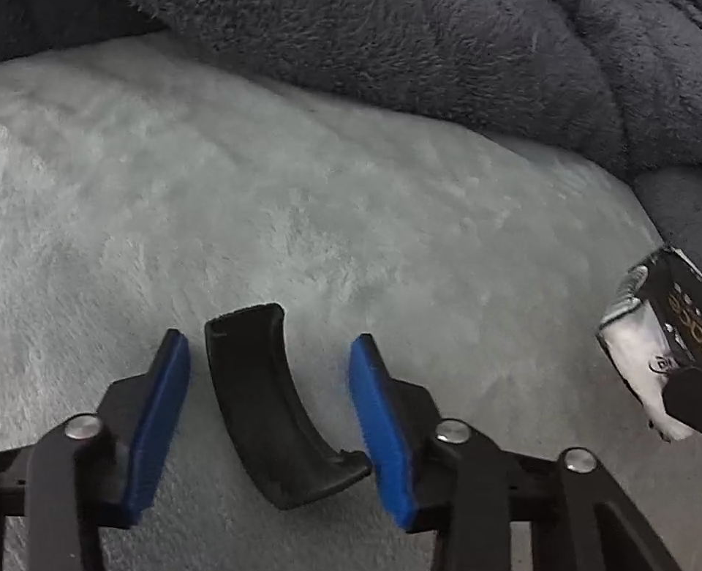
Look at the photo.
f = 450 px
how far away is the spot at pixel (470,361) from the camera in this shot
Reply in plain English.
The spot at pixel (470,361) has a depth from the camera of 14.4cm.
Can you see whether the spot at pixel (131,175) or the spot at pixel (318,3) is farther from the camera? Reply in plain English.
Between the spot at pixel (131,175) and the spot at pixel (318,3), the object deeper in the scene is the spot at pixel (318,3).
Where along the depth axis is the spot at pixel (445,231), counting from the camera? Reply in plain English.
The spot at pixel (445,231) lies at roughly 17.8cm from the camera.
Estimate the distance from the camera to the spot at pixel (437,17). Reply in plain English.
The estimated depth of the spot at pixel (437,17) from the camera is 19.4cm.
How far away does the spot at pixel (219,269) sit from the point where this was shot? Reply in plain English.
In camera coordinates, the spot at pixel (219,269) has a depth of 13.1cm.
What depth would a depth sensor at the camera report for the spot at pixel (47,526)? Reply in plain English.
The spot at pixel (47,526) has a depth from the camera of 4.8cm.
